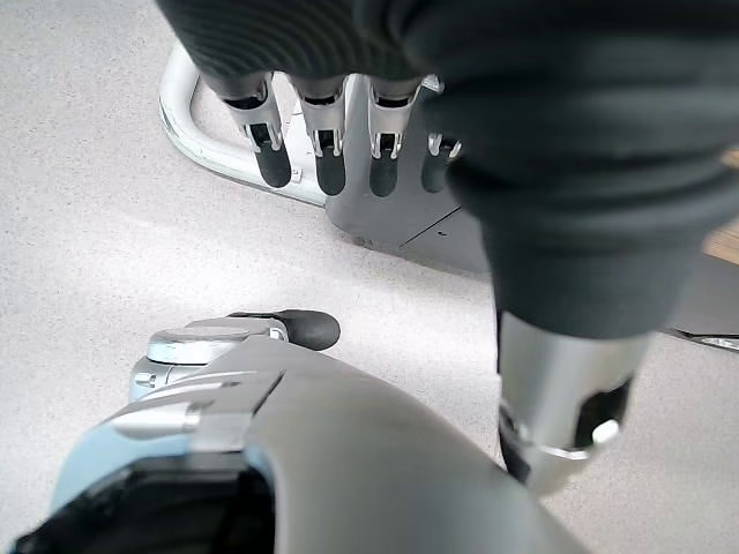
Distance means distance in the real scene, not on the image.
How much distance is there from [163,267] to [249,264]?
128 millimetres

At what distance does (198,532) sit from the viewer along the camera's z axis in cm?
7.8

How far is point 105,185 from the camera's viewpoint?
0.559 meters

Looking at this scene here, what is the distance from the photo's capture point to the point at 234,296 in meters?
0.581

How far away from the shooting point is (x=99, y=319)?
21.43 inches

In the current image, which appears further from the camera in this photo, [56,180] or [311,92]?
[56,180]

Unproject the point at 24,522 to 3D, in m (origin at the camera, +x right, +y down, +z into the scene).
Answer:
(-0.496, 0.316, 0.498)

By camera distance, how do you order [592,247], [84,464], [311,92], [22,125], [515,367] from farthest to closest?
[22,125] > [311,92] > [84,464] > [515,367] > [592,247]

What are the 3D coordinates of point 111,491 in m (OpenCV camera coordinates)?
(-0.062, 0.045, 0.084)

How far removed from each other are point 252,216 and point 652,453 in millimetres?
927

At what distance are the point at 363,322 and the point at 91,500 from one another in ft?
1.776

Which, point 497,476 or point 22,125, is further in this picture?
point 22,125

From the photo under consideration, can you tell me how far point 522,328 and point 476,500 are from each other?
0.044m

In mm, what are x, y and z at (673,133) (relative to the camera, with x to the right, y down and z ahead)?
(37, -20, 45)

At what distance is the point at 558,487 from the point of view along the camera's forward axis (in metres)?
0.087

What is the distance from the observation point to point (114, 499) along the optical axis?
0.083m

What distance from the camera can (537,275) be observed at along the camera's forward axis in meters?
0.061

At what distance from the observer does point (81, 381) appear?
1.752 feet

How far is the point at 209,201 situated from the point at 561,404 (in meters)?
0.628

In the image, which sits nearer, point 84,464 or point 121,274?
point 84,464

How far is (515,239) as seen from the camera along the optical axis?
60 millimetres

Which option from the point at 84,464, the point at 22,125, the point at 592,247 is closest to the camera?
the point at 592,247

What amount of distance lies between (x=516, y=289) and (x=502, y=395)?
0.030 metres
